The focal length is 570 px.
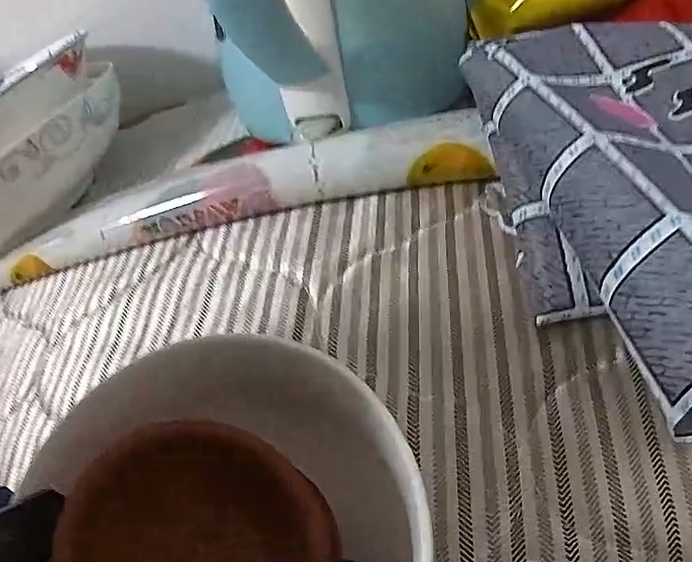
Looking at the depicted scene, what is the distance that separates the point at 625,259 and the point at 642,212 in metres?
0.015

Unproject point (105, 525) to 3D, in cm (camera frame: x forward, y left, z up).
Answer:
(12.2, 6.2, -5.6)

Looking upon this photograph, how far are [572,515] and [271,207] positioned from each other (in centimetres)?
19.7

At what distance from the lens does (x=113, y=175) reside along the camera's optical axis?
1.266ft

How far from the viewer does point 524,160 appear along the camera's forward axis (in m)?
0.192

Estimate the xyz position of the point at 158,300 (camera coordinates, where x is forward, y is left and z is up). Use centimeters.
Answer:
(26.9, 9.2, -0.6)

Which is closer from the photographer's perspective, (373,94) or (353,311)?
(353,311)

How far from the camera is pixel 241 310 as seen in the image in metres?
0.246

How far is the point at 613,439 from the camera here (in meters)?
0.161

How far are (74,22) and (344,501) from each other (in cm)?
45.3

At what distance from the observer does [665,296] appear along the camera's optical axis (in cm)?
13.4

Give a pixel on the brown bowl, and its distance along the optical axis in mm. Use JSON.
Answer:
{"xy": [184, 545], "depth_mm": 120}

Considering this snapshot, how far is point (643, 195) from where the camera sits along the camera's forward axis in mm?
148

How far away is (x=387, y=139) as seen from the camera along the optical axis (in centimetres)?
25.9

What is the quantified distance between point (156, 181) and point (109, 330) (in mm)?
87

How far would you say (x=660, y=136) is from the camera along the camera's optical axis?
18.5 cm

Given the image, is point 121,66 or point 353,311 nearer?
point 353,311

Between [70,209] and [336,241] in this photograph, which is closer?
[336,241]
